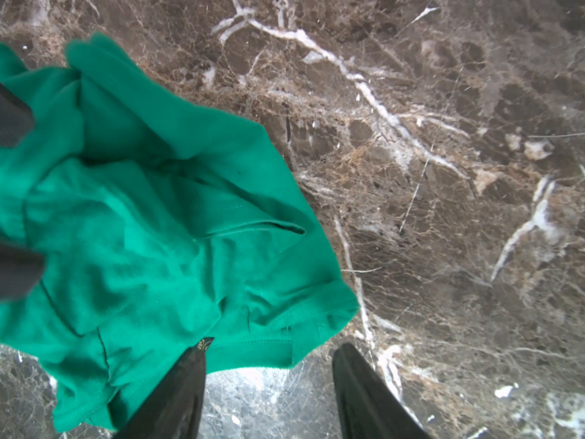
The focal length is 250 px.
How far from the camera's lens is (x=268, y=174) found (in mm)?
159

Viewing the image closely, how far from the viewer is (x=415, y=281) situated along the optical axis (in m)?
0.174

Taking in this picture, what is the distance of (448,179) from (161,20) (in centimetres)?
22.9

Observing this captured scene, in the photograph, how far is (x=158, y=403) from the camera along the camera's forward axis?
0.063 m

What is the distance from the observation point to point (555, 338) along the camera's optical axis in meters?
0.175

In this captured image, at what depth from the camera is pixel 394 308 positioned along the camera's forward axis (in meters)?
0.175

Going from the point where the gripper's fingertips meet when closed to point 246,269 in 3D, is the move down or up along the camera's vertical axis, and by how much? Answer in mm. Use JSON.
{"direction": "up", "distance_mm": 20}

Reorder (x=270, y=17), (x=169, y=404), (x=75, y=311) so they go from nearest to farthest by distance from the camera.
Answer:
(x=169, y=404), (x=75, y=311), (x=270, y=17)

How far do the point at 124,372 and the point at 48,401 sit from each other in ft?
0.288

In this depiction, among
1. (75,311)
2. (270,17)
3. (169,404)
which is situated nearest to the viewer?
(169,404)

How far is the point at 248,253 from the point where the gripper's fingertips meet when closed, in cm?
7.2

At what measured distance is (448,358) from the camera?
0.175 m

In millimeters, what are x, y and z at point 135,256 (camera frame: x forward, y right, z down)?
(141, -96, 21)

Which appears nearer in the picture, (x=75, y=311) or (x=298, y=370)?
(x=75, y=311)

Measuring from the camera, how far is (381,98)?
173mm

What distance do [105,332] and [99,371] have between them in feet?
0.088

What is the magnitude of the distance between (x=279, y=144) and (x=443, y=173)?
4.35 inches

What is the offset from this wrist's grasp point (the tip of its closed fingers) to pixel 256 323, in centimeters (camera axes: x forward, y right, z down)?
(6.7, -1.6, 1.4)

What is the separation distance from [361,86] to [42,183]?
188mm

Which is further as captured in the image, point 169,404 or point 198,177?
point 198,177

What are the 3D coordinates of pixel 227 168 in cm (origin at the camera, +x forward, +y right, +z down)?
(15.6, -4.3, -3.1)

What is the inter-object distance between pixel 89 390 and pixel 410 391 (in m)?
0.215

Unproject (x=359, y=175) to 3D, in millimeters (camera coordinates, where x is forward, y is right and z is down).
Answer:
(174, 45, -28)

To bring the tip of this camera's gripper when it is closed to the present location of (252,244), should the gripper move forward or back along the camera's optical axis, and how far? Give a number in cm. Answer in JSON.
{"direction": "forward", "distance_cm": 6.1}

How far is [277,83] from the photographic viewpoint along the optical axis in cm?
17.3

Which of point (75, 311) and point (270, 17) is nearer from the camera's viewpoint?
point (75, 311)

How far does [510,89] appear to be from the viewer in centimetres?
17.3
